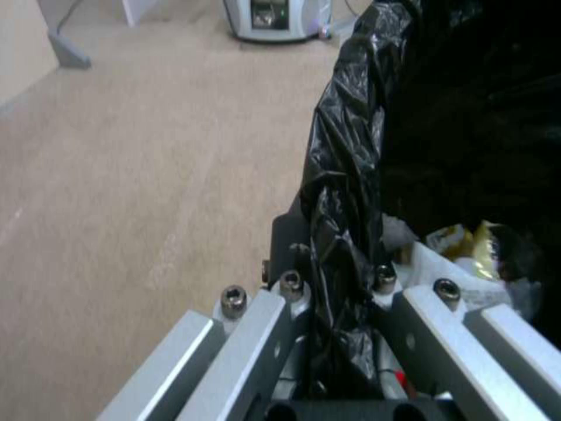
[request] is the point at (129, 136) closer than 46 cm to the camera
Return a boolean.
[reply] False
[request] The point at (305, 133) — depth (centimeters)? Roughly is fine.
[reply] 86 cm.
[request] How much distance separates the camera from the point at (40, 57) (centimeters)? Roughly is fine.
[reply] 112 cm.
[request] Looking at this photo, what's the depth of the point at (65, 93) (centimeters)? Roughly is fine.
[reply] 106 cm.
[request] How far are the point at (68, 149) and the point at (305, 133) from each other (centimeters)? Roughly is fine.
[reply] 71 cm.
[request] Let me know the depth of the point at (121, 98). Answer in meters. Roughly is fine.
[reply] 1.03 m.
